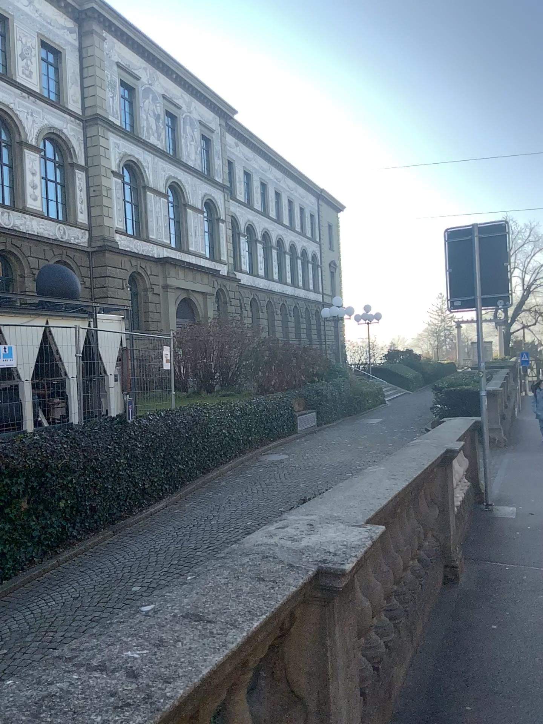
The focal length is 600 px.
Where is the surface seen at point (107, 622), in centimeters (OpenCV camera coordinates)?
(-36, 59, 132)

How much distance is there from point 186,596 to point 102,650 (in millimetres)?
318

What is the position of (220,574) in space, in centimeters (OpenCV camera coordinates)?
(-14, 60, 164)

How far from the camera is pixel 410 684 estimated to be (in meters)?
3.11

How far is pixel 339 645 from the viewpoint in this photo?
6.57 feet

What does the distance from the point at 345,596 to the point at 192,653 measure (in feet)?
2.98

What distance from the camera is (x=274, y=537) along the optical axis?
1996mm

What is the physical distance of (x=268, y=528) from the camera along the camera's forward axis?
6.89 feet

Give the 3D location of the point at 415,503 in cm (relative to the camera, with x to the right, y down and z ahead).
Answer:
(98, 101, 405)

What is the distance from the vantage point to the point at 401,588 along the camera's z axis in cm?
354

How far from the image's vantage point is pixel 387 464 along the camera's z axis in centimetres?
362

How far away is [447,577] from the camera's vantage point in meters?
4.66

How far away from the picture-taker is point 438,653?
3.44 meters

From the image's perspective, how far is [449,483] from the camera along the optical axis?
15.9 ft
